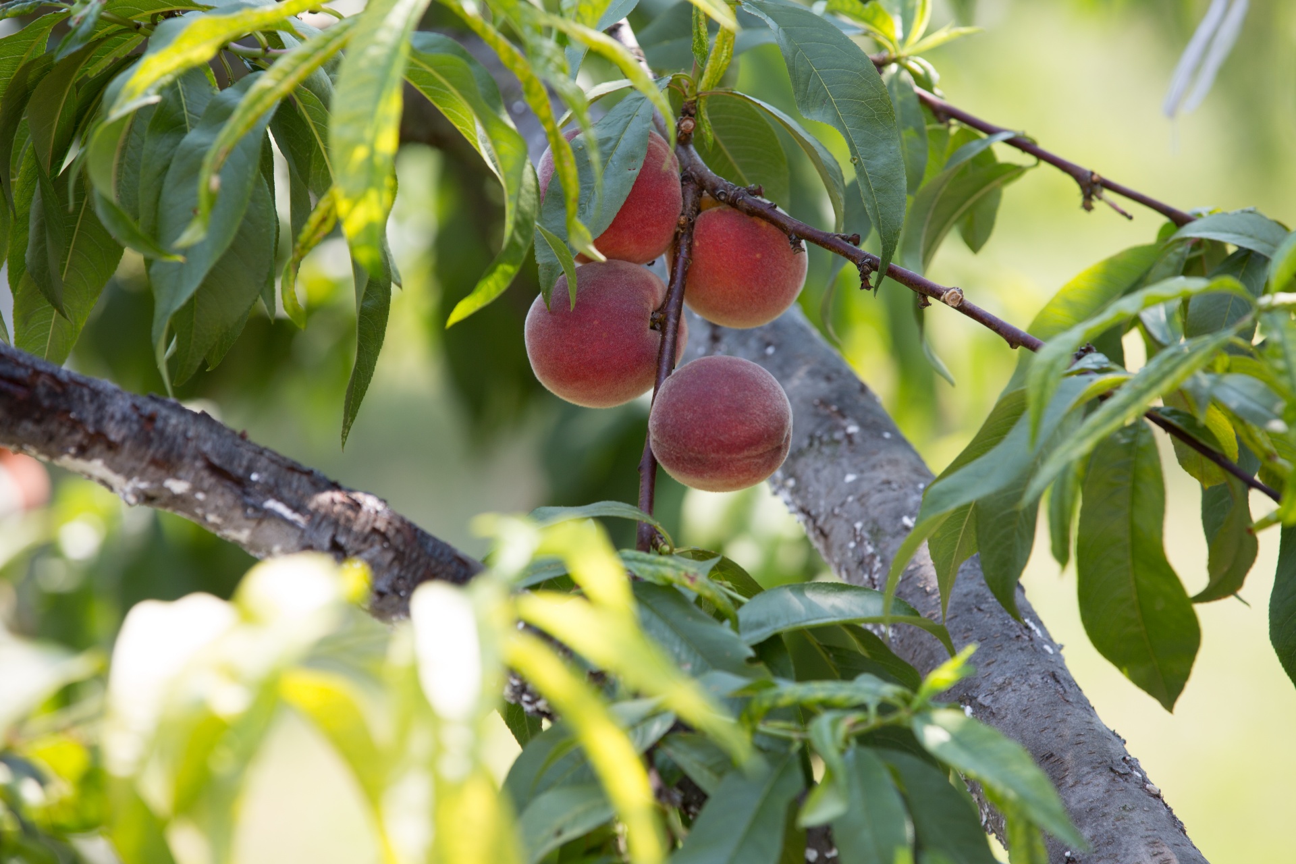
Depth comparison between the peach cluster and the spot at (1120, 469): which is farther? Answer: The peach cluster
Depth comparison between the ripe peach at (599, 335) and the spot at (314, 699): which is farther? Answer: The ripe peach at (599, 335)
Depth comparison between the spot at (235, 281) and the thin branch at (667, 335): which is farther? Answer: The thin branch at (667, 335)
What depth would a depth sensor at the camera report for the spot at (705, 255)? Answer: Approx. 700 millimetres
